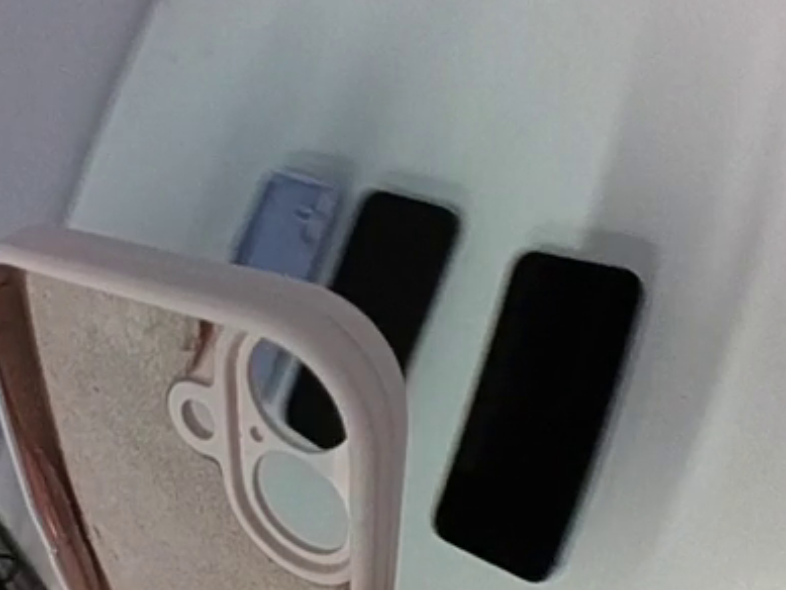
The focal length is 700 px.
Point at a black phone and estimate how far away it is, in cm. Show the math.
Position in the image: (566, 318)
Edges: (491, 562), (586, 261)
Size in pixels = √((586 - 491)² + (562 - 261)²) = 316 px
Actual size ≈ 14.5 cm
Depth = focal length × actual size / size in pixels = 700 × 14.5 / 316 = 32.1 cm
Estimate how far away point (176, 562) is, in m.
0.12
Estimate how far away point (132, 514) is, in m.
0.12
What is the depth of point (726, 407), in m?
0.26
